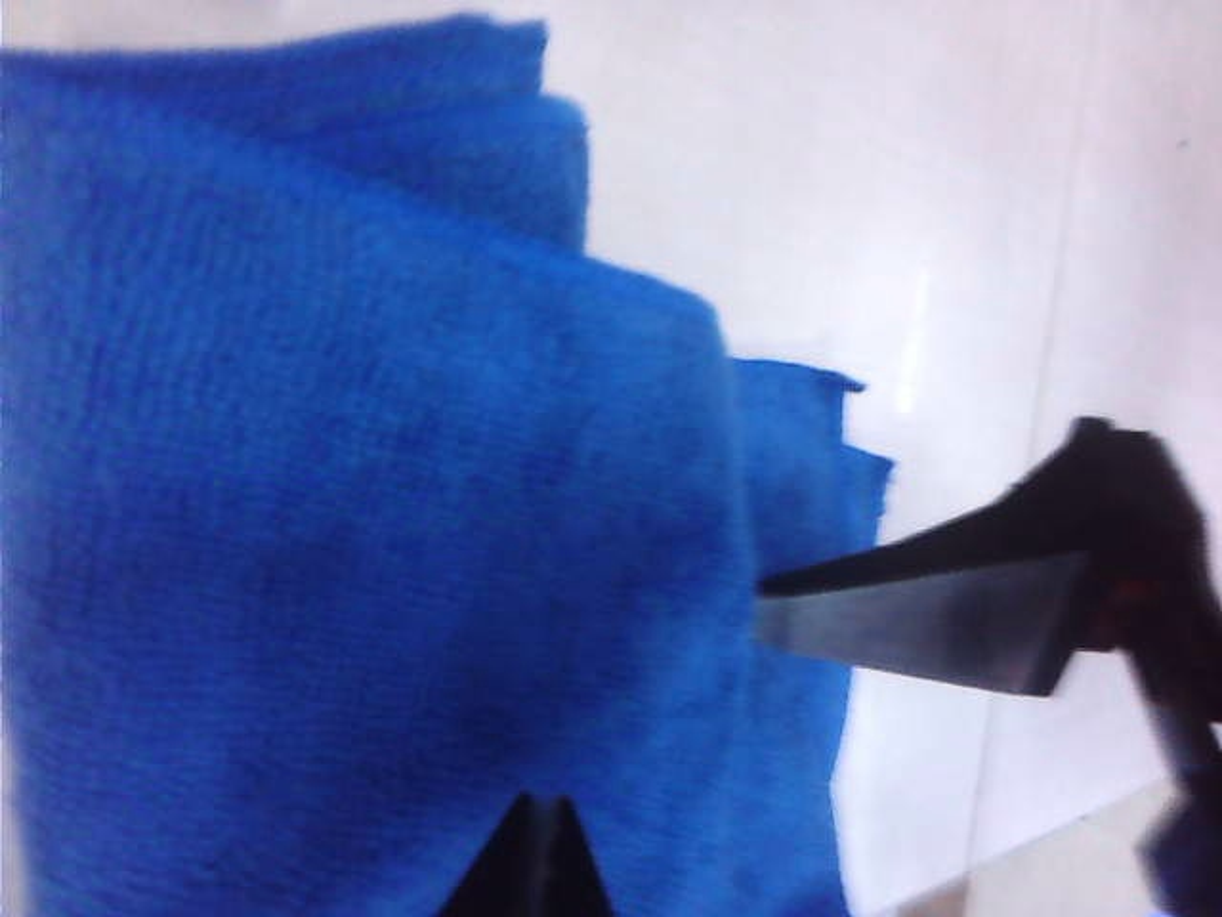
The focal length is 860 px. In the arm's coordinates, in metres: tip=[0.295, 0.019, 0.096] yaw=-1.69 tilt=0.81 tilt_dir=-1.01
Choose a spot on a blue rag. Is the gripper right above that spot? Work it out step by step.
Blue rag: pixel (401, 497)
Spot straight below the gripper: (368, 698)
Offset right in the picture ~ 0.004 m
Offset up in the picture ~ 0.031 m
Picture right, in the arm's axes = (cos(yaw), sin(yaw)) = (cos(-1.69), sin(-1.69)) = (-0.119, -0.993)
Picture up, in the arm's axes = (-sin(yaw), cos(yaw)) = (0.993, -0.119)
Move = offset right * picture right + offset up * picture up = 0.004 * (-0.119, -0.993) + 0.031 * (0.993, -0.119) = (0.030, -0.008) m
Target = tip + move = (0.295, 0.019) + (0.030, -0.008) = (0.325, 0.011) m
Distance to move = sqrt(0.030**2 + (-0.008)**2) = 0.031 m
Lined up (within 0.02 m)? 0.031 >= 0.02, so no
